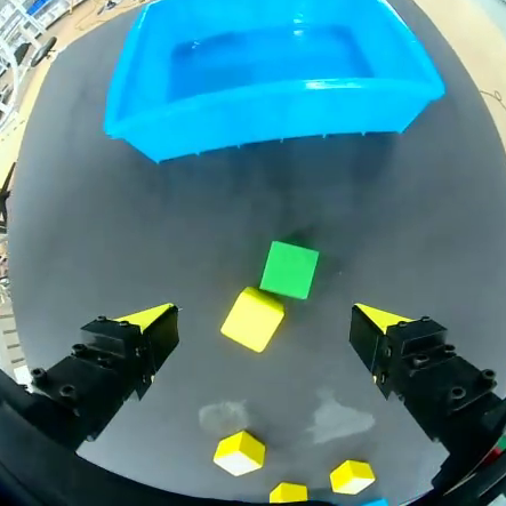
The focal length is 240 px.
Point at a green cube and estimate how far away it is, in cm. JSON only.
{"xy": [289, 272], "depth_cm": 14.0}
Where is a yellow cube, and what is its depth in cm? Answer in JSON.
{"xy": [254, 320], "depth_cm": 13.6}
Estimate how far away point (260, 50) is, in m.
0.20
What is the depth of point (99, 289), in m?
0.17
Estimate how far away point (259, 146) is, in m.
0.18
